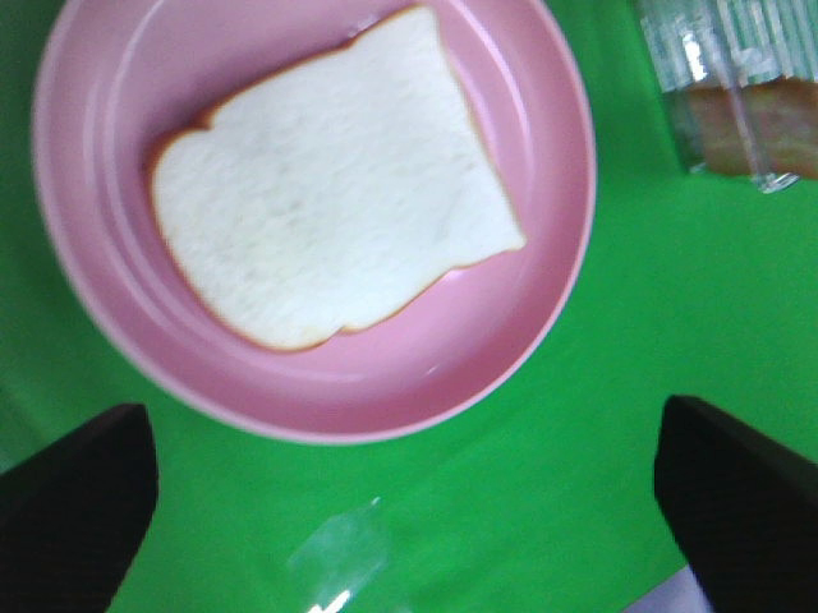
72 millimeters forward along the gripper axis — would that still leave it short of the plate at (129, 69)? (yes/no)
yes

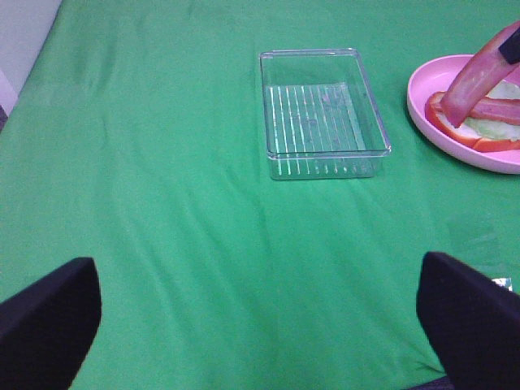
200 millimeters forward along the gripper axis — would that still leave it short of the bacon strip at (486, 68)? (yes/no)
yes

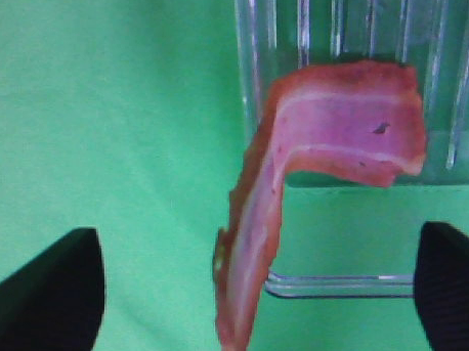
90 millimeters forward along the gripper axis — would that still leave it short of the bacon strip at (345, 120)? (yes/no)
no

